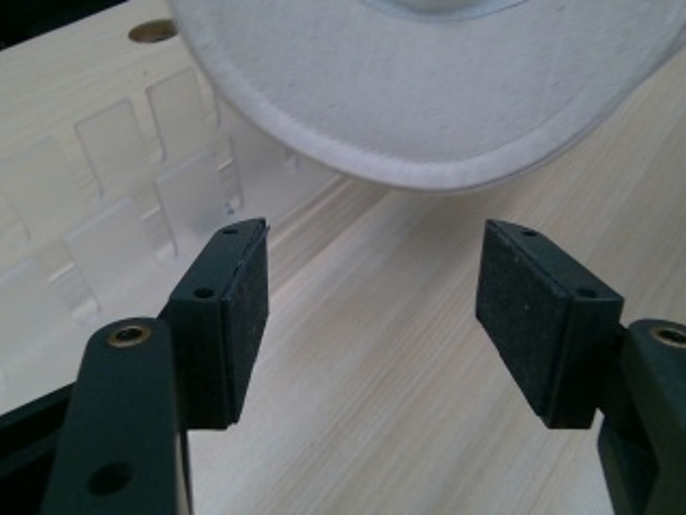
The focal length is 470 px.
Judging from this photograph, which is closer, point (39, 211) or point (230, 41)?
point (230, 41)

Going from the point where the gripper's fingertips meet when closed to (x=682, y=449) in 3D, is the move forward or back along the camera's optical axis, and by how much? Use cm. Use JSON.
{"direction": "back", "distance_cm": 5.7}

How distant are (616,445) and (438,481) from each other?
0.116m

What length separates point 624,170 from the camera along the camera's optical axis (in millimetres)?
277

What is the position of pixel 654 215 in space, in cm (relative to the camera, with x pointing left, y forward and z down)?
(-17.2, 25.4, -2.3)

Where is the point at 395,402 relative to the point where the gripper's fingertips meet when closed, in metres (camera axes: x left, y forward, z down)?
(-0.016, 0.084, 0.064)

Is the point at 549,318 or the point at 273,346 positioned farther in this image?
the point at 273,346

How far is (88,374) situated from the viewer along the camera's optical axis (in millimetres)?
62

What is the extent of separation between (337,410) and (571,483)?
91 mm

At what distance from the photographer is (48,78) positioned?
37.5 cm

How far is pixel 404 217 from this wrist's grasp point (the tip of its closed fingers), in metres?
0.155

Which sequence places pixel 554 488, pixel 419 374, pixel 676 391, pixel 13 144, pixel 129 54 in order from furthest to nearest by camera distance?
pixel 129 54, pixel 13 144, pixel 419 374, pixel 554 488, pixel 676 391

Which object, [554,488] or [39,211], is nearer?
[554,488]

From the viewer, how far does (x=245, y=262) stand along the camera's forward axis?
87 mm

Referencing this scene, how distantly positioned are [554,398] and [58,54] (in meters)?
0.471

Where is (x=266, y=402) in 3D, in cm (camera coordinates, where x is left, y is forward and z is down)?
(3.2, 19.6, 6.1)

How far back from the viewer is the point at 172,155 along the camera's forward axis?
9.87 inches

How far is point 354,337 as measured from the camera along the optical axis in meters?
0.212

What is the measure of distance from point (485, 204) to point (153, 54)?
0.310 meters

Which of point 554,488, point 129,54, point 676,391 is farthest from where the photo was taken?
point 129,54

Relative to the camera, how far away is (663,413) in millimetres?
56

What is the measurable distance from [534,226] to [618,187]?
0.209 feet

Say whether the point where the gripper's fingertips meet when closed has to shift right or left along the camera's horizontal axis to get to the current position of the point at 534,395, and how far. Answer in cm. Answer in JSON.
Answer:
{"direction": "right", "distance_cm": 2.9}

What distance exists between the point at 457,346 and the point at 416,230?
7.2cm

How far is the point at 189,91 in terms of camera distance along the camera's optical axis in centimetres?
24.6

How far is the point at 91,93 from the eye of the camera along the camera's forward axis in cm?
35.7

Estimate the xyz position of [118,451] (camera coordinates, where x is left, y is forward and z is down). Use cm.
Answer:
(2.4, 5.0, 2.1)
